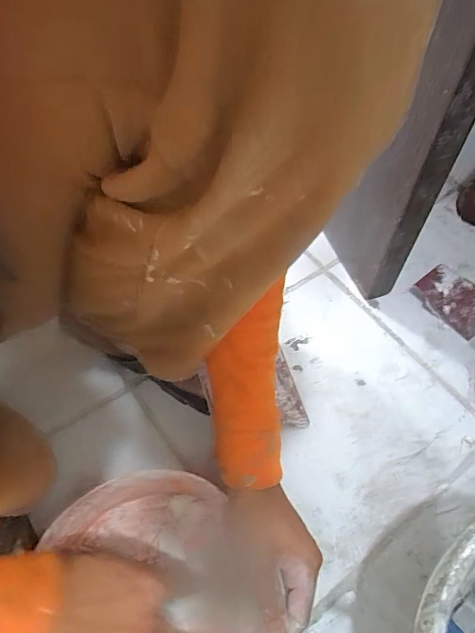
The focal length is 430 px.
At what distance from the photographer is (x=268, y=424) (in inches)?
14.40

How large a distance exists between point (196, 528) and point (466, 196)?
603 mm

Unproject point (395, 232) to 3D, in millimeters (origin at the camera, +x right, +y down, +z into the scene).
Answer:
(176, -92, 478)

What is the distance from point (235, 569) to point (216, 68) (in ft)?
1.303

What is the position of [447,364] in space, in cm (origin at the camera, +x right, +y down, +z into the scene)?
(26.5, 6.1, 52.2)

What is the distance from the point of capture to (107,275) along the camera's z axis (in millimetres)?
244

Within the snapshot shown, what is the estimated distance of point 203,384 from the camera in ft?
1.509

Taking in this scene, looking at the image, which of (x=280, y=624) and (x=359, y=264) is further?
(x=359, y=264)

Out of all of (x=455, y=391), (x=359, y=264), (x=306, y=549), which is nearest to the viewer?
(x=306, y=549)

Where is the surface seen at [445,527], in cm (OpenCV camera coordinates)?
(21.8, 22.1, 41.8)

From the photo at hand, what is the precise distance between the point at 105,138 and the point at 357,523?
0.418 metres

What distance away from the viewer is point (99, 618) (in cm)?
27.9

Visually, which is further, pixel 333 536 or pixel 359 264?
pixel 359 264

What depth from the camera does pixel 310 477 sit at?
0.440 m

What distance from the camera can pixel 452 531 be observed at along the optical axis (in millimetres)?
416

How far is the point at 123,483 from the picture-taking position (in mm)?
404

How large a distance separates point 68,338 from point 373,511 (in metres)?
0.403

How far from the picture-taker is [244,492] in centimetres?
34.9

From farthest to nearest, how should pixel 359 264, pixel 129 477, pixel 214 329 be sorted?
pixel 359 264
pixel 129 477
pixel 214 329

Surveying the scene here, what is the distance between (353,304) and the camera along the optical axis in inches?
22.50

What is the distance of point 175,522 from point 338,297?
1.138ft

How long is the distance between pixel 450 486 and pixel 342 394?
0.497 feet

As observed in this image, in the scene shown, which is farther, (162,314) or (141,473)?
(141,473)
